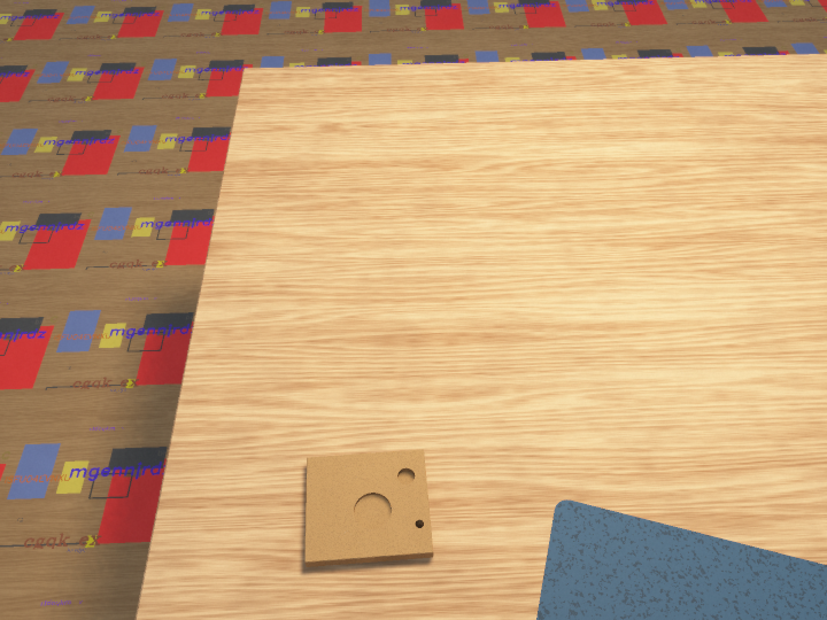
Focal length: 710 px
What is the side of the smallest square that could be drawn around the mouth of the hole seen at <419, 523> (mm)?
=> 8
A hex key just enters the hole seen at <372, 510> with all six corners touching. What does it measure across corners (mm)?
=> 34
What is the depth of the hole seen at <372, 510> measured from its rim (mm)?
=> 4
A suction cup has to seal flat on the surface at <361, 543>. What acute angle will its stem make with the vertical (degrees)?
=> 0
